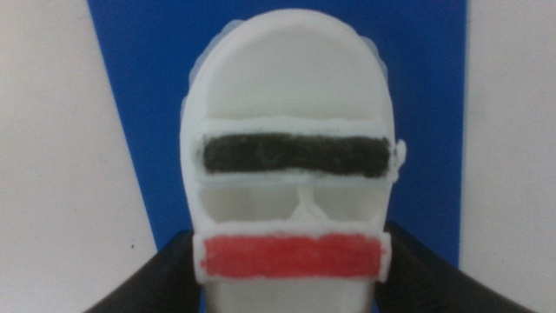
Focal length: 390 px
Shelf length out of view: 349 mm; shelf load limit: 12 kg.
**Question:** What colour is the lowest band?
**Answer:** The lowest band is red.

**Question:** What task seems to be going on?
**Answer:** Grasping or holding an object

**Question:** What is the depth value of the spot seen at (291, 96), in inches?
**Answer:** 3.6 inches.

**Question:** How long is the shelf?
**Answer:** The shelf is 349 mm long.

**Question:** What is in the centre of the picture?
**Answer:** It is a white object with a rounded top and two coloured bands across it.

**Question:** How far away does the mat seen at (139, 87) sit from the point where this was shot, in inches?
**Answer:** 4.5 inches.

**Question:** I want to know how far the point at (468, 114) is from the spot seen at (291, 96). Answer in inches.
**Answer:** 2.4 inches.

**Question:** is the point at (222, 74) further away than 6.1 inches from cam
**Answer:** No.

